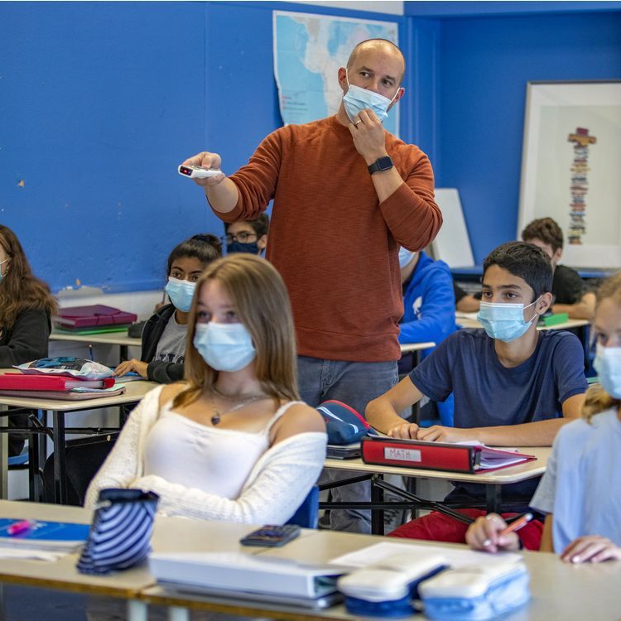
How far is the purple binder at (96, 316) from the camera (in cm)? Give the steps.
Endpoints: (54, 321), (136, 314)
Physical size ≈ 35.6 cm
Size in the image = √((136 - 54)² + (321 - 314)²) = 82 px
Focal length ≈ 1170 px
Depth = focal length × physical size / size in the image = 1170 × 35.6 / 82 = 508.0 cm
